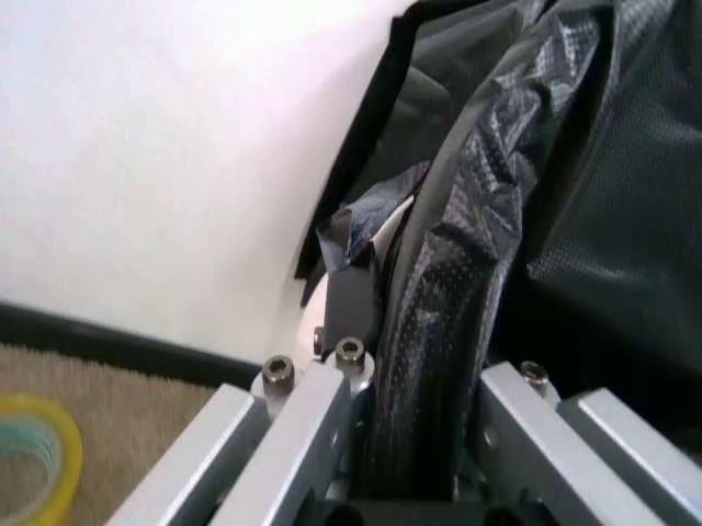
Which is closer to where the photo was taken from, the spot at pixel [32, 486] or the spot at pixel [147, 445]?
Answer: the spot at pixel [32, 486]
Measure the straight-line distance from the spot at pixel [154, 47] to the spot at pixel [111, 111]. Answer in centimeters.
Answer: approx. 6.2cm
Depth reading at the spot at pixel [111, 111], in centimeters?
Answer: approx. 32.1cm
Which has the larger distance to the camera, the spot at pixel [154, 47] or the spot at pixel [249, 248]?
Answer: the spot at pixel [249, 248]
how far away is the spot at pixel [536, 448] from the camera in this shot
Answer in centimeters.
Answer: approx. 6.9cm
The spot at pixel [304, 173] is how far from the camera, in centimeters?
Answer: approx. 39.8cm
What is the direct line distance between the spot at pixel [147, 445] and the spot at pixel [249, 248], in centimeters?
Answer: approx. 22.7cm
